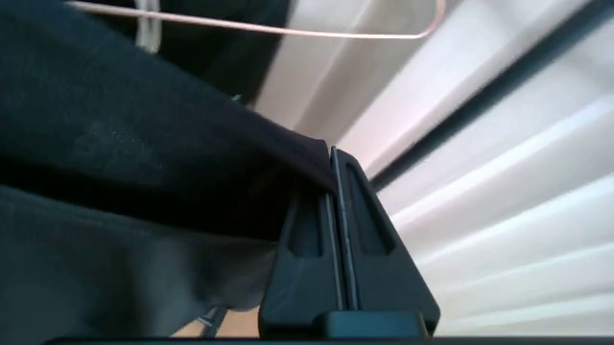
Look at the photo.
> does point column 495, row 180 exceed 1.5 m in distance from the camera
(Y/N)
N
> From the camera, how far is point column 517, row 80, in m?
approximately 0.235 m
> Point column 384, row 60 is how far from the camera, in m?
approximately 0.521 m
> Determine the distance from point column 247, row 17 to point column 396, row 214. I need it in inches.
approximately 23.4 in
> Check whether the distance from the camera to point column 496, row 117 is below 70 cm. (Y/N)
Y
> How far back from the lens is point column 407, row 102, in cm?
approximately 56.5 cm
